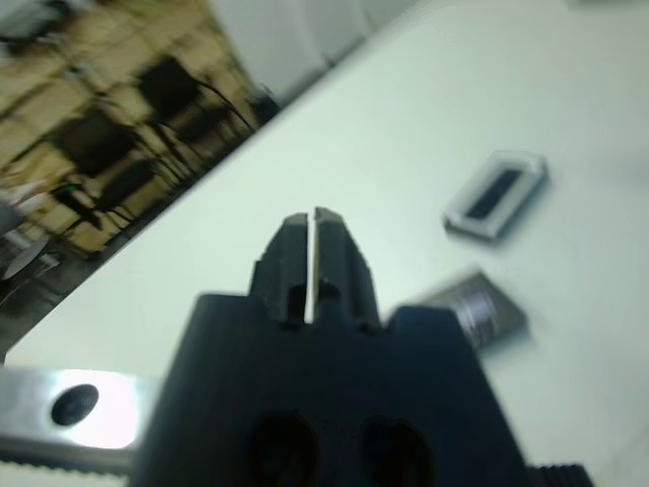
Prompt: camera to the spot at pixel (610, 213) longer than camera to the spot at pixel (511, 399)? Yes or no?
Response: yes

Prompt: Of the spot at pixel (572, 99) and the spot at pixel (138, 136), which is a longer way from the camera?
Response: spot at pixel (138, 136)

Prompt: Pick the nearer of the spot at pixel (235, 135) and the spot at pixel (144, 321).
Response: spot at pixel (144, 321)

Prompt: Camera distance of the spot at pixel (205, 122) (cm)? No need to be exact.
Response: 252

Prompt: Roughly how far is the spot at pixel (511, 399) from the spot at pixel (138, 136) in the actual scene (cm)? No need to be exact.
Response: 295

